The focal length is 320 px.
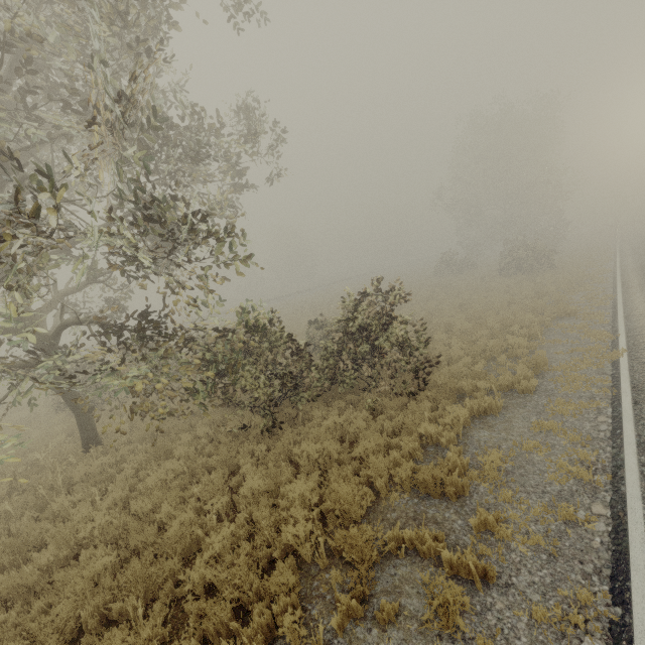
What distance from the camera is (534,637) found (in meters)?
3.68

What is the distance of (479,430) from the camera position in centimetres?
768

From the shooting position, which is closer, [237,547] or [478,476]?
[237,547]

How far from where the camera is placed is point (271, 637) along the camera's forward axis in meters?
4.23

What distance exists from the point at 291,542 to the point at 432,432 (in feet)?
13.0

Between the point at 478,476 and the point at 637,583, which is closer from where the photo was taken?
the point at 637,583

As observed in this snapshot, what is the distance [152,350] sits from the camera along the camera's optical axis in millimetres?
7051

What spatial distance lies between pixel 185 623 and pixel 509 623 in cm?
443

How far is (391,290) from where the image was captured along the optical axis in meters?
10.3

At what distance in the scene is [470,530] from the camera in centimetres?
515

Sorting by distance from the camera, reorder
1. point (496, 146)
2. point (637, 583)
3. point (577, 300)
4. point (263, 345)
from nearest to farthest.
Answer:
point (637, 583), point (263, 345), point (577, 300), point (496, 146)

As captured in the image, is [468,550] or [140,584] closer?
[468,550]

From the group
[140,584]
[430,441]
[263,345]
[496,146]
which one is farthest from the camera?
[496,146]

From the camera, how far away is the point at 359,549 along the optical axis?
4777 mm

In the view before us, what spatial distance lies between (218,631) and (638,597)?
5.21 m

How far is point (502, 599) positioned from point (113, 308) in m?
8.54

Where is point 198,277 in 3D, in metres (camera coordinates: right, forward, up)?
(-2.38, 6.18, 0.86)

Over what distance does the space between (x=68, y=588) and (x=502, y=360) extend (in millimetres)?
12166

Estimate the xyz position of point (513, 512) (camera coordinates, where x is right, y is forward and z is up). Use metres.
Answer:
(3.15, 5.32, -3.14)

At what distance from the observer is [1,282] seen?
6.33 m
